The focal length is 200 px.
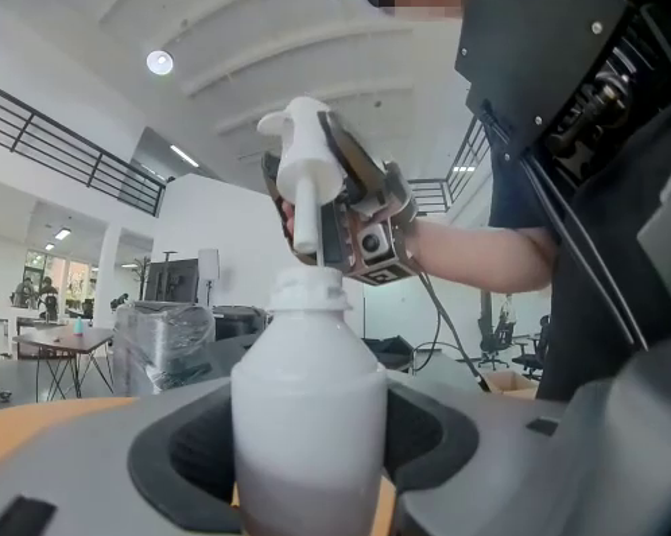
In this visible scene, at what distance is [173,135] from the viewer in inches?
178.41

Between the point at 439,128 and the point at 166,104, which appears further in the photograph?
the point at 439,128

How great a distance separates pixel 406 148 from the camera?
301.38 inches

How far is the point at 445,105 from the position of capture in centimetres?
523.6

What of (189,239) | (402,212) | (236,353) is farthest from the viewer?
(189,239)

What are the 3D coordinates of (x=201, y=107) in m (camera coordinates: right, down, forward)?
(-4.393, -5.670, 4.967)

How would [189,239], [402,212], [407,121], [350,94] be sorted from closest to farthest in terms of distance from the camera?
[402,212] < [189,239] < [350,94] < [407,121]

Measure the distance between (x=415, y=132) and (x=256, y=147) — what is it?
6300 millimetres

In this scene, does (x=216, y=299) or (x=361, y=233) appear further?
(x=216, y=299)

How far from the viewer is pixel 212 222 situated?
12.652ft

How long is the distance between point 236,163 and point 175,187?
3.95 m

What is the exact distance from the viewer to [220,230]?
3.78 metres

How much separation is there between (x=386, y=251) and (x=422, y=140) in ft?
29.87

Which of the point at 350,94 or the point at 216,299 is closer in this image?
the point at 216,299

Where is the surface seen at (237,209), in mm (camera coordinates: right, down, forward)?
(-1993, -1235, 3802)

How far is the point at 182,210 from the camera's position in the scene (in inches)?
161.66

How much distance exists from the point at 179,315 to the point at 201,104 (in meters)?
7.67

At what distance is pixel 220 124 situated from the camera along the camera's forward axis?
5.85 meters

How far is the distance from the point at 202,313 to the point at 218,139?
7990mm

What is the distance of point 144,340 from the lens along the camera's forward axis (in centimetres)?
113.1

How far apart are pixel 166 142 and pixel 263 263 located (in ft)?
21.00

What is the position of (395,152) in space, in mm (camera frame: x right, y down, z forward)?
(2636, -4837, 7954)

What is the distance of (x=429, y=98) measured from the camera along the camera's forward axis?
202.51 inches
